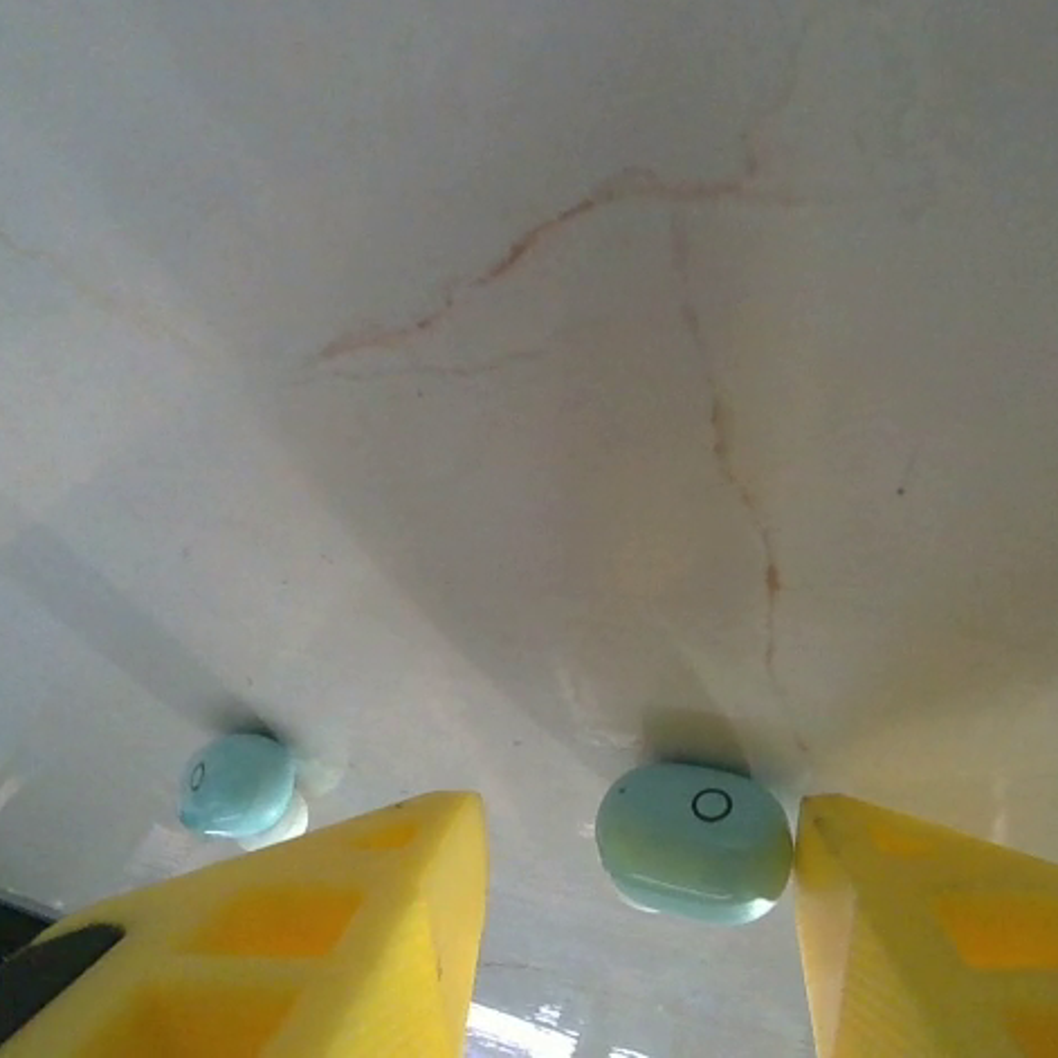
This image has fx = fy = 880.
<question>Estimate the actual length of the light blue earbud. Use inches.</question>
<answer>0.9 inches</answer>
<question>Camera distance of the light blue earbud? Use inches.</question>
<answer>3.6 inches</answer>
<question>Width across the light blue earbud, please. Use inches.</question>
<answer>0.6 inches</answer>
